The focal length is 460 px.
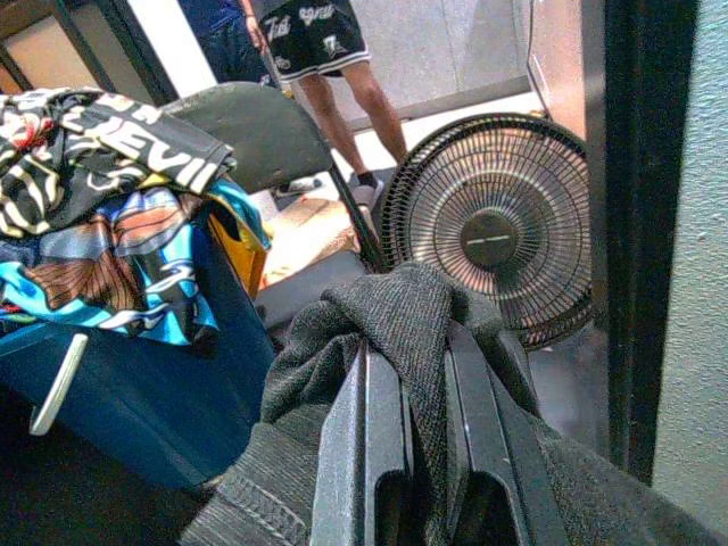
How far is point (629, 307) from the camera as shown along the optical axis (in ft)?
1.225

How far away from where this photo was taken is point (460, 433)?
2.85 inches

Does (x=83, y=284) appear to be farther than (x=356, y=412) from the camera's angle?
Yes

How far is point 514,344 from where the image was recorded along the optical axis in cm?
11.2

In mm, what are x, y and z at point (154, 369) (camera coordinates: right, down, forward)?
(-200, 99, 437)

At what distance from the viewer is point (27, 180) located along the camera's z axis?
14.95 inches

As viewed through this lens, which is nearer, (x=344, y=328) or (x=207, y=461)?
(x=344, y=328)

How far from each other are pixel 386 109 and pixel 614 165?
1.216 metres

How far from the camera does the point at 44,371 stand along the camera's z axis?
392 millimetres

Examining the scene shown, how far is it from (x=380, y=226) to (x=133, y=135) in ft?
1.182

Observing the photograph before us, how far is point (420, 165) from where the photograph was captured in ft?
2.141

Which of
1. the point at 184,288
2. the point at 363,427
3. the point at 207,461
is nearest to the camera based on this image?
the point at 363,427

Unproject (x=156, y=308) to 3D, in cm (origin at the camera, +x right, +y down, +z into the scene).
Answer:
(-17.4, 3.6, 38.5)

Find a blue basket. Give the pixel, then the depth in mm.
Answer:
[125, 387], 433 mm

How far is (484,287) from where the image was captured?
2.157 feet

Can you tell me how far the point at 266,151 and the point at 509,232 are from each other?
0.391 meters

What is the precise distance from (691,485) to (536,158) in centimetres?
40.7

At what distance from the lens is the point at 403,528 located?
7.1 centimetres
